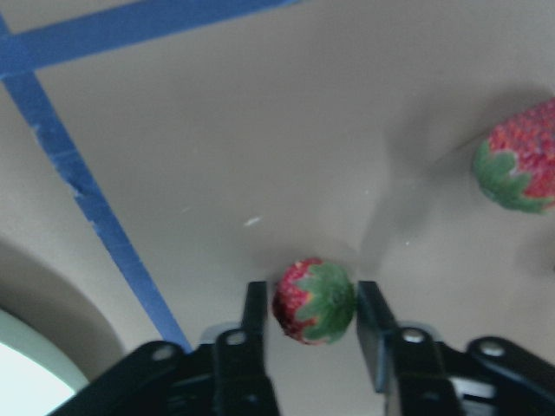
How much is the width of the strawberry at <313, 305>?
2.9 centimetres
What's the distance to the strawberry at <313, 305> from the camera position?
14.3 centimetres
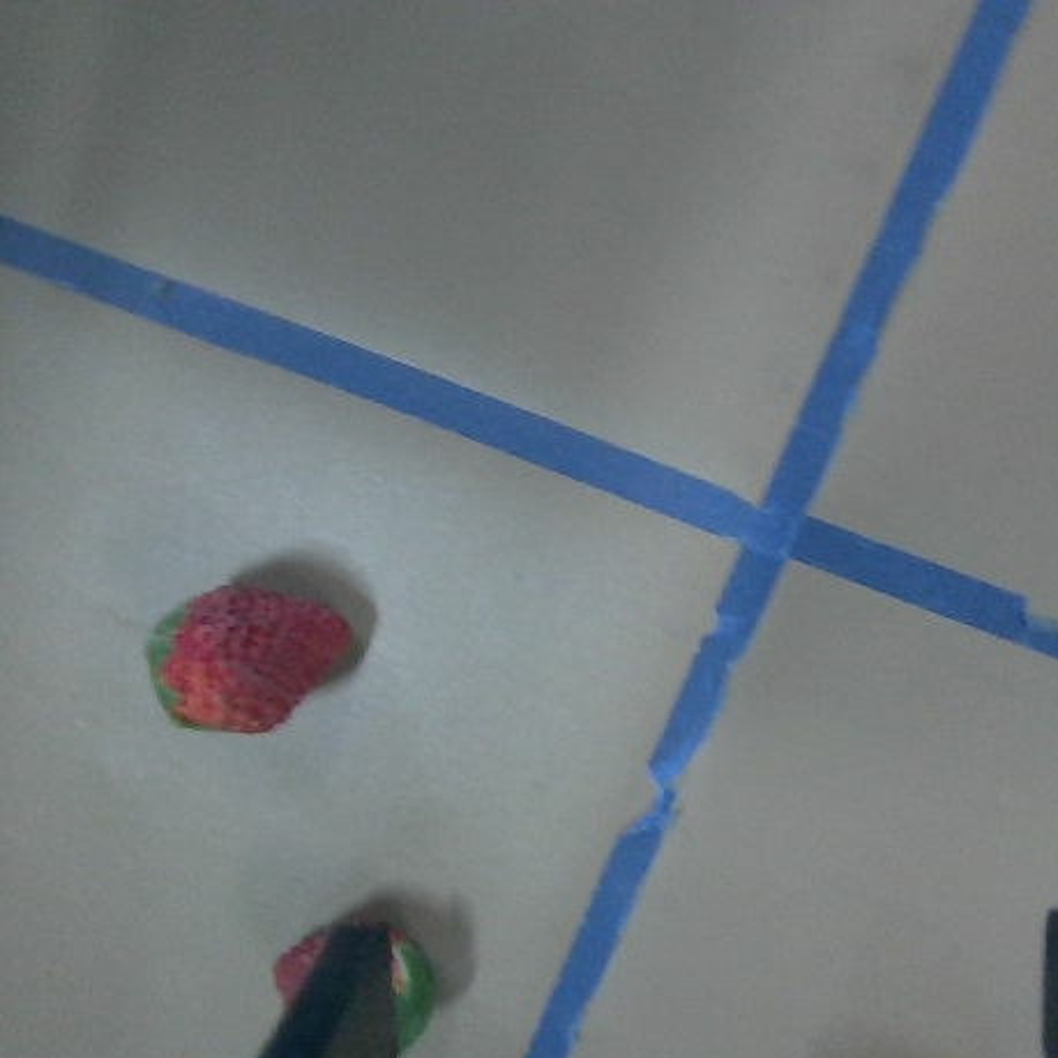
What's the distance to the strawberry at <236, 658> from the camera position?
21.2 centimetres
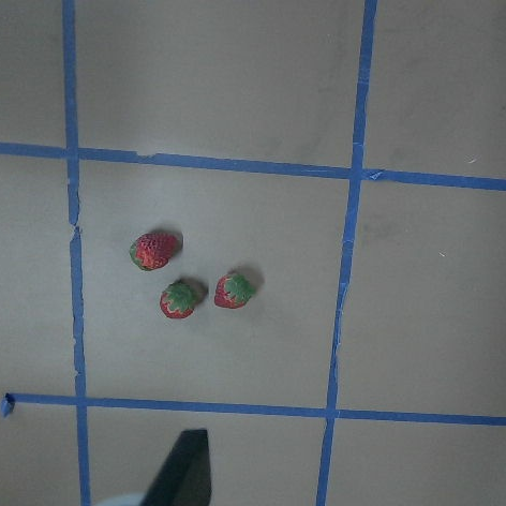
What's the distance to the strawberry at <234, 288> from the camera position?
42.9 centimetres
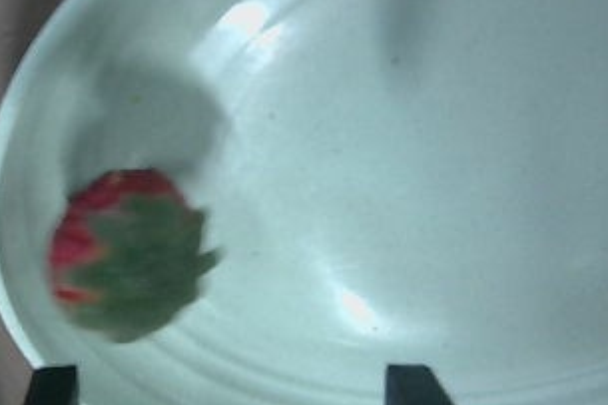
What's the distance to the plate from the camera position?
16.3 centimetres
